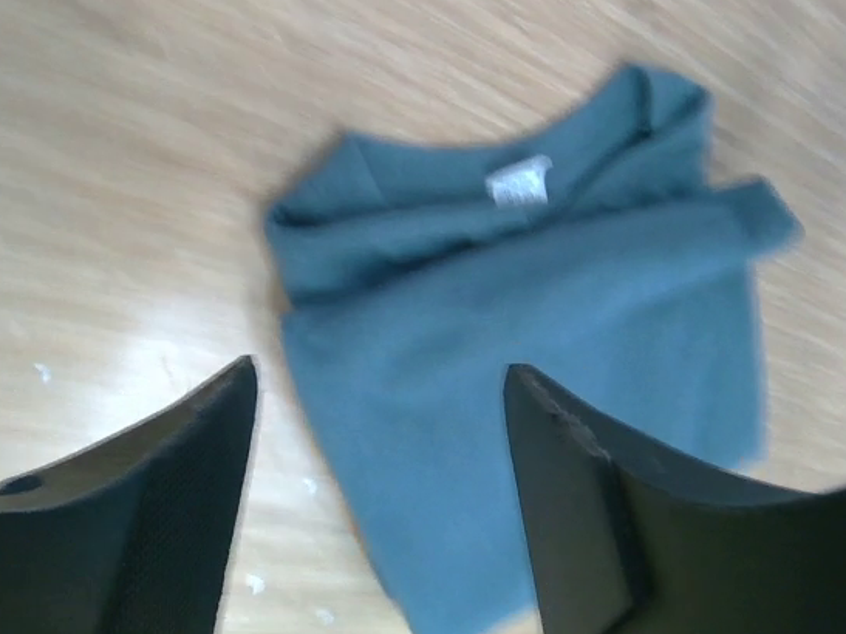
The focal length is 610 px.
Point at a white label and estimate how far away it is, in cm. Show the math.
Location: (518, 183)
Opposite edges: (517, 163), (521, 205)
Size in the image = √((521 - 517)² + (205 - 163)²) = 42 px
True size ≈ 1.9 cm
Distance from the camera = focal length · true size / size in the image = 610 · 1.9 / 42 = 27.6 cm
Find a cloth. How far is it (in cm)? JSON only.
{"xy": [605, 279], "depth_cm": 28.9}
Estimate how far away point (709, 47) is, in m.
0.320
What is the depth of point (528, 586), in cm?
31.9
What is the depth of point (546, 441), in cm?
10.9
